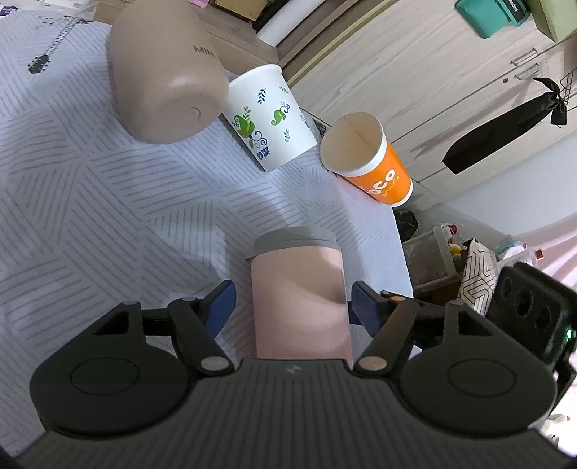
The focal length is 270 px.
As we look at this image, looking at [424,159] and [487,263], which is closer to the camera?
[487,263]

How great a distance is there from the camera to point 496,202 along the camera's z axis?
3.546ft

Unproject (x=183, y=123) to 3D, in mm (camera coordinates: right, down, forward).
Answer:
(-71, -65, 160)

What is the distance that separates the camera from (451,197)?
1.28 metres

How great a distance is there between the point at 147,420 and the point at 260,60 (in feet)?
2.05

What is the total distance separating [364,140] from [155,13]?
0.24m

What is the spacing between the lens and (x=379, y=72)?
1.728ft

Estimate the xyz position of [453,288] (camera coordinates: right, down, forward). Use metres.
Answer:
(0.502, 0.205, 0.703)

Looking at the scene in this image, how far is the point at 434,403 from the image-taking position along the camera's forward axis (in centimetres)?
4.1

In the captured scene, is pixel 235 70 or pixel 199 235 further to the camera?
pixel 235 70

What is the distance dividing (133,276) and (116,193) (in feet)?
0.18

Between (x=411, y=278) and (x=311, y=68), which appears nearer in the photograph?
(x=311, y=68)

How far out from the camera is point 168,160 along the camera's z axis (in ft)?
0.58

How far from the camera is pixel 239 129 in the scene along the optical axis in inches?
8.33

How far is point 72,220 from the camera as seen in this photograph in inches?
4.61

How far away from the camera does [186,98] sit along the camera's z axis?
13.6 centimetres

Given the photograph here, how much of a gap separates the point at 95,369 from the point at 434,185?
1.30 m

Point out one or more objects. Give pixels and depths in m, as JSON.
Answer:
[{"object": "white paper cup", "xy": [269, 115], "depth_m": 0.199}, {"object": "pink cup", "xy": [302, 295], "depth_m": 0.136}, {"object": "rounded brown tumbler", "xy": [162, 76], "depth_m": 0.120}, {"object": "orange paper cup", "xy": [368, 158], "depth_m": 0.276}]
